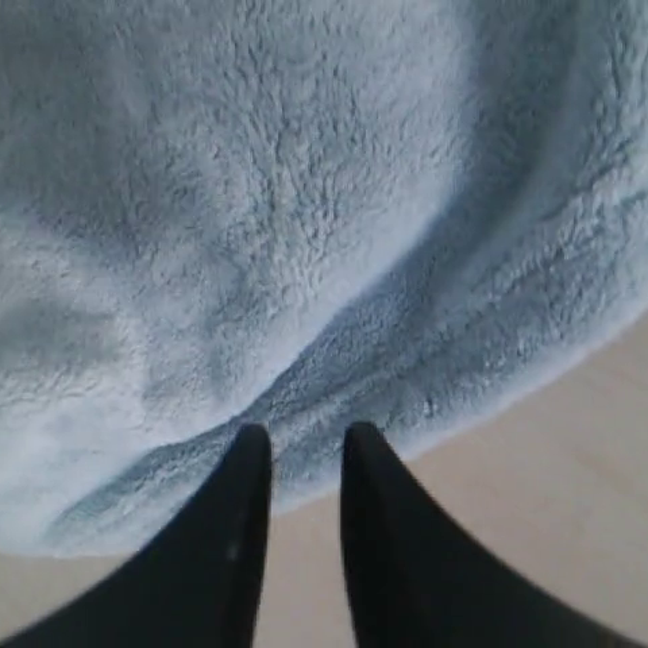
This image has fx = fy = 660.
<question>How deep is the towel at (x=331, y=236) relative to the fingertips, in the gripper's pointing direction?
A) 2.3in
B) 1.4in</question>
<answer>A) 2.3in</answer>
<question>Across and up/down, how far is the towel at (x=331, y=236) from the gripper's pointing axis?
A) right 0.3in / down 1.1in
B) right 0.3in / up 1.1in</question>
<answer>B) right 0.3in / up 1.1in</answer>
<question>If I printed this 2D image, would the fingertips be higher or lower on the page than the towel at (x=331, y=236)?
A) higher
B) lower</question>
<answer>B) lower</answer>
